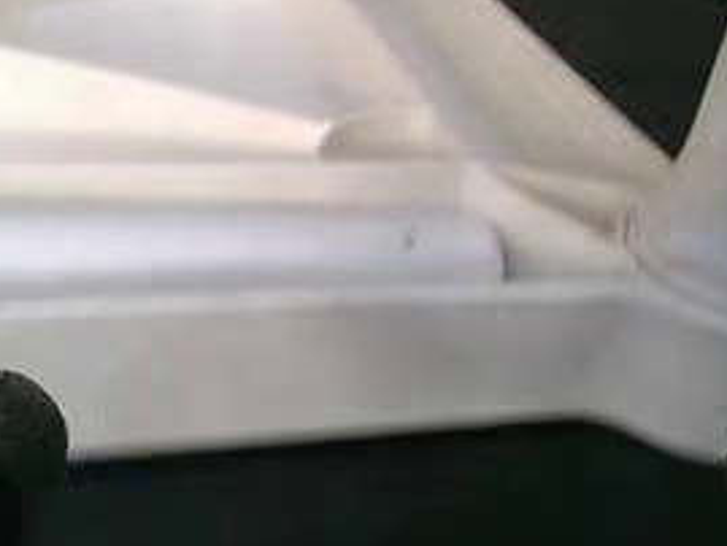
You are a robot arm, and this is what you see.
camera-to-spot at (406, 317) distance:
21.8 cm
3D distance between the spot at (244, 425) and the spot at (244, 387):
1.0 cm
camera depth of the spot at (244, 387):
21.7 cm
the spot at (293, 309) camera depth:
21.1 cm
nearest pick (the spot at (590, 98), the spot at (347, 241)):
the spot at (347, 241)
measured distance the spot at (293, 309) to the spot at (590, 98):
11.5 cm
